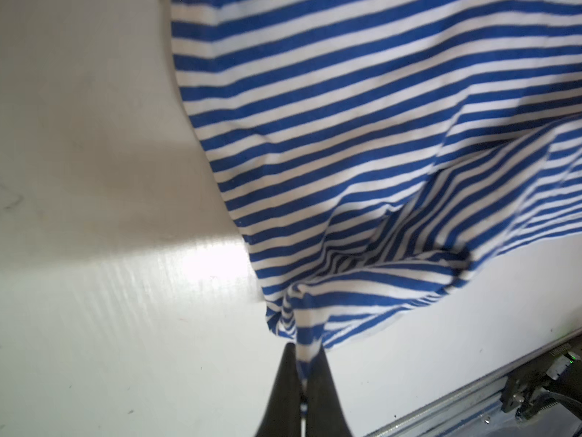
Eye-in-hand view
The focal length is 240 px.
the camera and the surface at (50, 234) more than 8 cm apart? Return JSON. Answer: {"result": true}
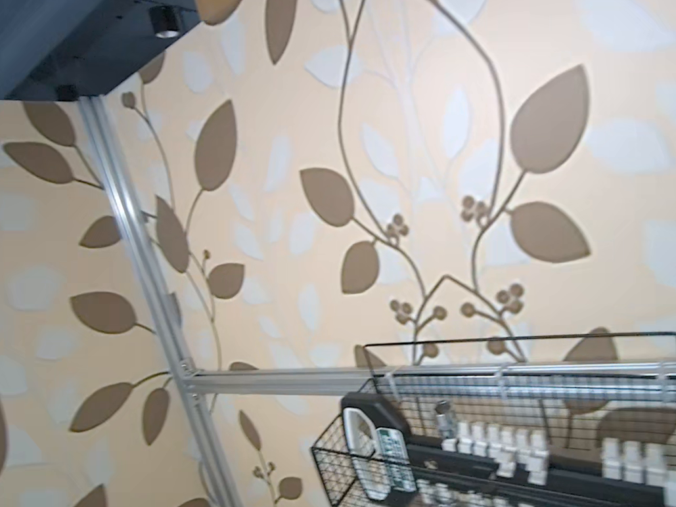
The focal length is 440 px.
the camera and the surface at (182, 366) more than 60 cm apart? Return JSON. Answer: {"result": true}
